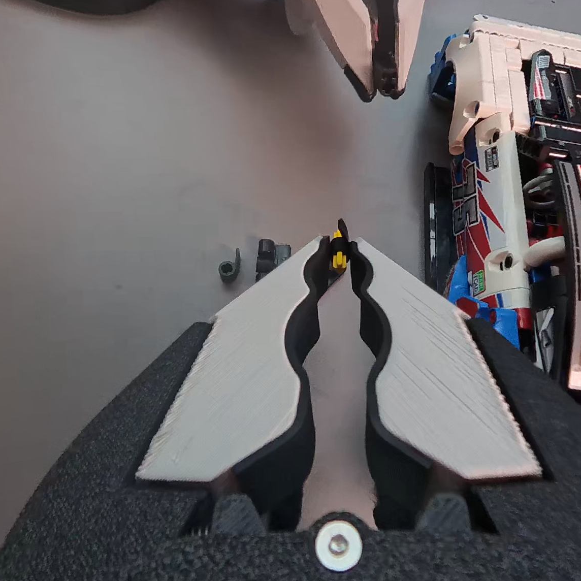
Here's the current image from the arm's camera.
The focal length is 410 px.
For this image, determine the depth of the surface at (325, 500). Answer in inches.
That's 6.3 inches.
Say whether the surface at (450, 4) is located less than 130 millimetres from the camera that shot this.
no
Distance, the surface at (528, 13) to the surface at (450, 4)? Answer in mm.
About 61 millimetres.
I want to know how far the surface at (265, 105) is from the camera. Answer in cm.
It's roughly 23.4 centimetres from the lens.
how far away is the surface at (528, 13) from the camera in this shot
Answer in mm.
277 millimetres, roughly.
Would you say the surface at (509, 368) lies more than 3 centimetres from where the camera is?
yes
